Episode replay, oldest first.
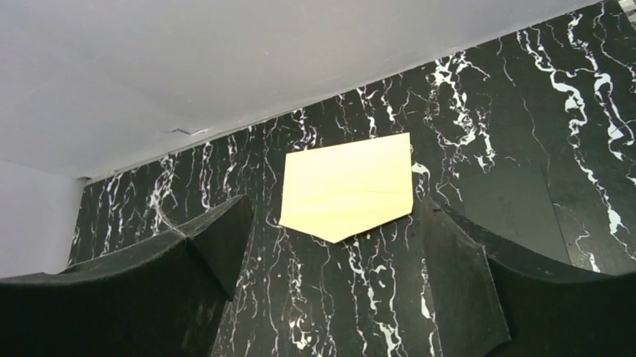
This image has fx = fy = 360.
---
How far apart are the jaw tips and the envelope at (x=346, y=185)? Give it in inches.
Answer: 16.3
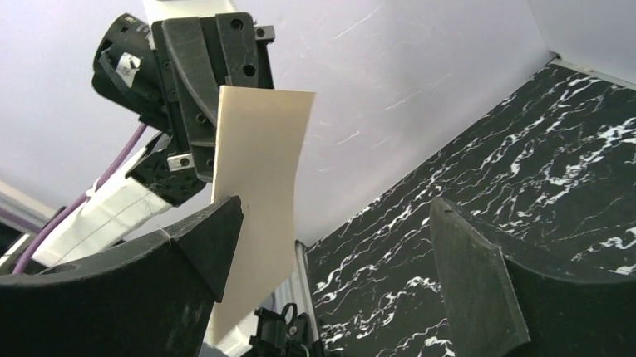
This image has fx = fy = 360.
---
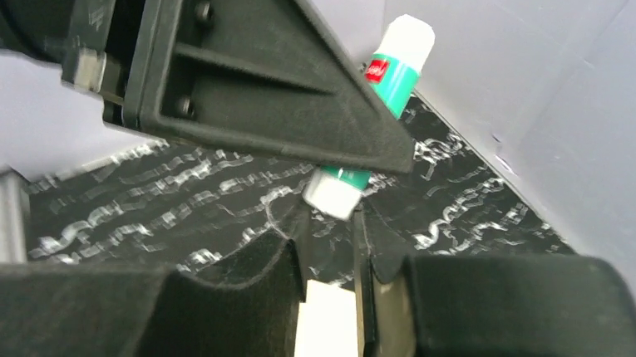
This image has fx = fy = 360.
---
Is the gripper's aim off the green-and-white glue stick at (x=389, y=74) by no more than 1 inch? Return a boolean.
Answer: False
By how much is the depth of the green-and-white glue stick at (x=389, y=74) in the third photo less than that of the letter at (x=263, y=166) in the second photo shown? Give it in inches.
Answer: 1.2
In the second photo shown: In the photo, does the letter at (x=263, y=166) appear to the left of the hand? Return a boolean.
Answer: True
